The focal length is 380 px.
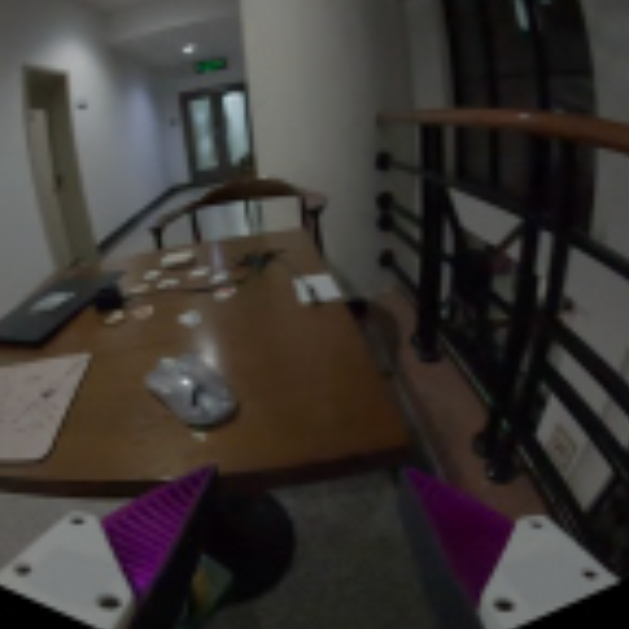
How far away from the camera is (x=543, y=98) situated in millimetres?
3484

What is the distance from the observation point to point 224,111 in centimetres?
618.7

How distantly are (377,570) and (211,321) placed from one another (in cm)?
84.9

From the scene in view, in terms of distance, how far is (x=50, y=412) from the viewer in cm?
37.2

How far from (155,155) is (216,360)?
21.176 ft

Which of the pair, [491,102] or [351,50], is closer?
[351,50]

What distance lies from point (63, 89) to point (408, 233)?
358.2 centimetres

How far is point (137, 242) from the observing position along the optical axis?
3.974m

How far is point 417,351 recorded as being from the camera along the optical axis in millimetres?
1596

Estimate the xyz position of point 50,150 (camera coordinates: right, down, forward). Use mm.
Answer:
(-2624, -1694, 2867)

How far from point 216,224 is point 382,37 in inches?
125.01

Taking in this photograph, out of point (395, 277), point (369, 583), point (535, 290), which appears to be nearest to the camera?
point (535, 290)

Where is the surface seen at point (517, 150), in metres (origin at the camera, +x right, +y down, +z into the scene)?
(2.770, -2.271, 4.333)

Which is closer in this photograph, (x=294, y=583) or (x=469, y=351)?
(x=294, y=583)

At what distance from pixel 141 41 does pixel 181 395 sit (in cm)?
556.8

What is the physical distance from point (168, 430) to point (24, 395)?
0.256 meters

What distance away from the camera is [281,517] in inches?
41.90

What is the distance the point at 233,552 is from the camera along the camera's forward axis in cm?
92.0

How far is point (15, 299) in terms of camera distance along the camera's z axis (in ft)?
6.854

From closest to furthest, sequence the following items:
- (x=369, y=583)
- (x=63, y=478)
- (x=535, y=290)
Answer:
1. (x=63, y=478)
2. (x=535, y=290)
3. (x=369, y=583)

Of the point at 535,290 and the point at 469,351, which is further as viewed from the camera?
the point at 469,351

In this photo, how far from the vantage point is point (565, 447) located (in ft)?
2.421

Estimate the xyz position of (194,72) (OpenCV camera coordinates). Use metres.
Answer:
(-2.160, -4.495, 5.724)
